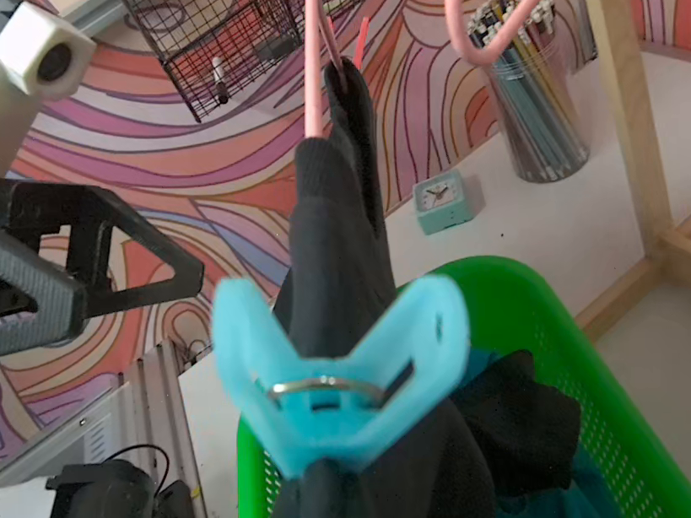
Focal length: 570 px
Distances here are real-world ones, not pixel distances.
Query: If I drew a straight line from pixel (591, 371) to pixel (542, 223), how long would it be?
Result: Looks like 10.3 inches.
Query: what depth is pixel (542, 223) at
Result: 24.0 inches or so.
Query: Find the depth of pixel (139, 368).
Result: Close to 29.1 inches.
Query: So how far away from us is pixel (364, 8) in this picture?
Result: 26.2 inches.
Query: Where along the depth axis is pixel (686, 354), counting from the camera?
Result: The depth is 18.1 inches.
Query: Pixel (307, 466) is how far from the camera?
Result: 3.0 inches or so.
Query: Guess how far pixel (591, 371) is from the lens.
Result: About 14.7 inches from the camera.
